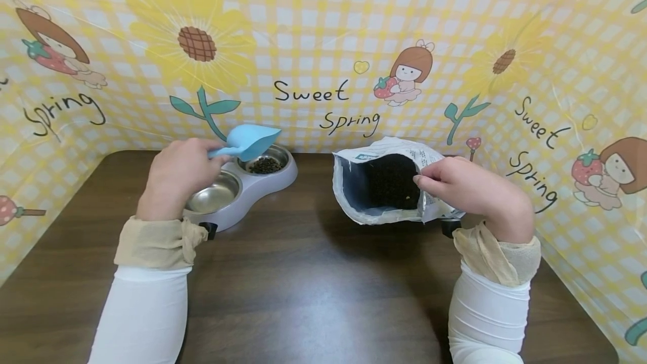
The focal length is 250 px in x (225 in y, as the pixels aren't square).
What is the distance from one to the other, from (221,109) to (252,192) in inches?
8.12

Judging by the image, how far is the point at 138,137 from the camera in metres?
0.60

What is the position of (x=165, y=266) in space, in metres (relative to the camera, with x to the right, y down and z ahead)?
(-0.200, 0.113, 0.294)

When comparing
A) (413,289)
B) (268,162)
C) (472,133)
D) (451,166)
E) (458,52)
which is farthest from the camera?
(472,133)

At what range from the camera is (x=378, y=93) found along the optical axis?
568mm

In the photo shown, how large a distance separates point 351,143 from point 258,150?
267 mm

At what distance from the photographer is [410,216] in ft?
1.28

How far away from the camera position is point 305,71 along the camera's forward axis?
47.8 centimetres

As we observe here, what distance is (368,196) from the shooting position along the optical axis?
1.856ft

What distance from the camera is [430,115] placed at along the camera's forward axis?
2.112ft

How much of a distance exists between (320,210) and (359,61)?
1.181 ft

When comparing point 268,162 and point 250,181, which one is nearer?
point 250,181

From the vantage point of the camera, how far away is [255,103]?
1.697 ft

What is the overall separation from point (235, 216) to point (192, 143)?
216mm

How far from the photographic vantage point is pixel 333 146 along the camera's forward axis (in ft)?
2.29

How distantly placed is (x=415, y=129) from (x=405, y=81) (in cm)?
16.8

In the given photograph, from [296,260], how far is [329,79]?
1.337ft

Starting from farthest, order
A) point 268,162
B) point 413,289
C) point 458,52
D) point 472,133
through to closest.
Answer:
point 472,133 → point 268,162 → point 458,52 → point 413,289

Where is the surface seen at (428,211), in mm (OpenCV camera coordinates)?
(149, 53, 389)

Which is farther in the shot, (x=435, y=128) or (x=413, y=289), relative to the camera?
(x=435, y=128)

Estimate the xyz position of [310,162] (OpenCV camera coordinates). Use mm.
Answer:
(-66, -63, 701)

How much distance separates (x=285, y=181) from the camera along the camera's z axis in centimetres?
60.3
